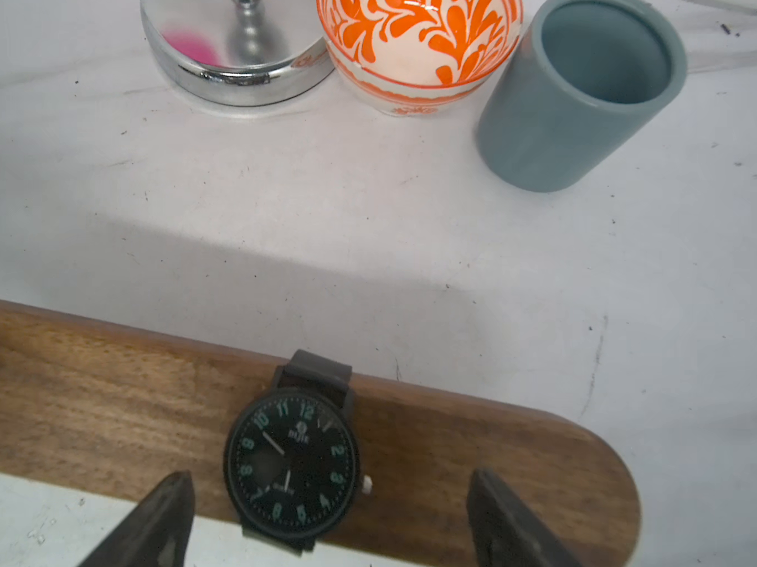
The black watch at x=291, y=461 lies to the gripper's left.
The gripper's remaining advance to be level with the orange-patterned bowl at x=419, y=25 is 0.24 meters.
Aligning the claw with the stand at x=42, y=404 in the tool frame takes 0.09 meters to the left and 0.00 meters up.
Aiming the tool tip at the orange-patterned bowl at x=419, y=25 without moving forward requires 0.06 meters to the right and 0.12 meters up.
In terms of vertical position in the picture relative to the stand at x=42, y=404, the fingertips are further down.
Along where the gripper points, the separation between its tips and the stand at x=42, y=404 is 0.03 meters.
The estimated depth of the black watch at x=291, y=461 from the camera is 0.11 meters.
